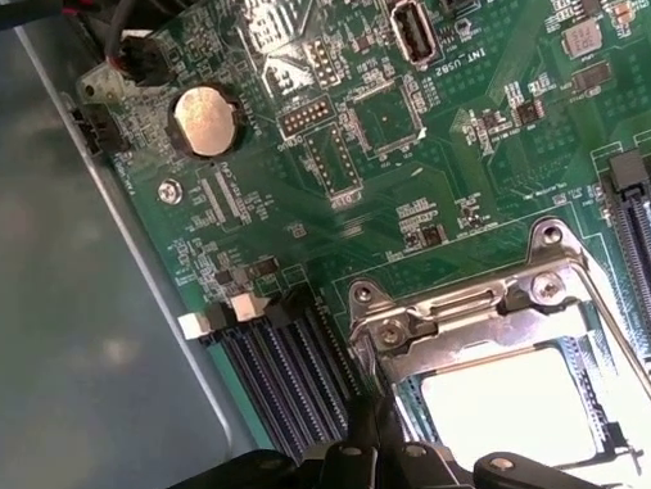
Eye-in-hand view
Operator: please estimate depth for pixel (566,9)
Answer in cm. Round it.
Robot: That's 12cm.
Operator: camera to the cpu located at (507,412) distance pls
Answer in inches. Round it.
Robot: It's roughly 6in from the lens.
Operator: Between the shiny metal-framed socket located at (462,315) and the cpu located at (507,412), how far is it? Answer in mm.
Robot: About 33mm apart.
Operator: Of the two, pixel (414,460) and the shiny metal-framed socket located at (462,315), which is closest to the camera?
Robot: Pixel (414,460) is in front.
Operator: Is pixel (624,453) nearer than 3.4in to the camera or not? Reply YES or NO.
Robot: NO.
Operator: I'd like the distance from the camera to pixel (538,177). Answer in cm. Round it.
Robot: Approximately 13cm.
